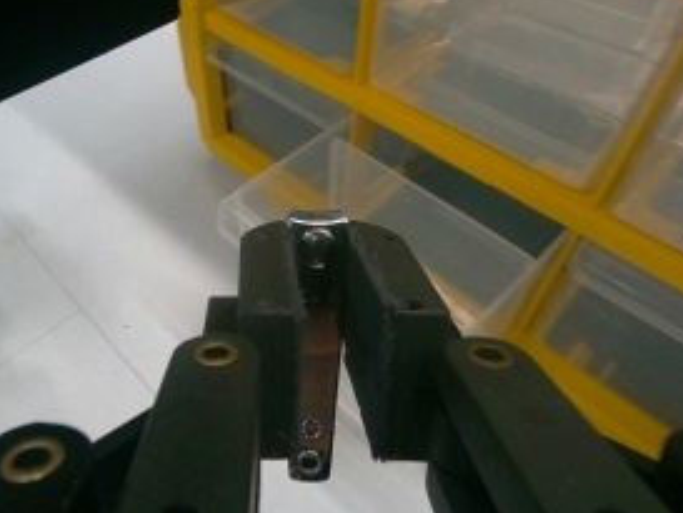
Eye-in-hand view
Q1. Find the depth of the yellow organizer located at [539, 181]. No need to be exact.
A1. about 0.23 m

Q2. From this vantage point, how far off is pixel [113, 83]? No need to be exact.
A2. about 0.46 m

Q3. depth of pixel [301, 66]
No need to be exact.
A3. about 0.29 m

Q4. Which is the more faraway one, pixel [226, 88] or pixel [579, 306]?
A4. pixel [226, 88]

Q5. depth from camera for pixel [83, 496]
No need to be exact.
A5. about 0.05 m

Q6. So is pixel [158, 374] further from the camera than 0.2 m, would you say?
A6. yep

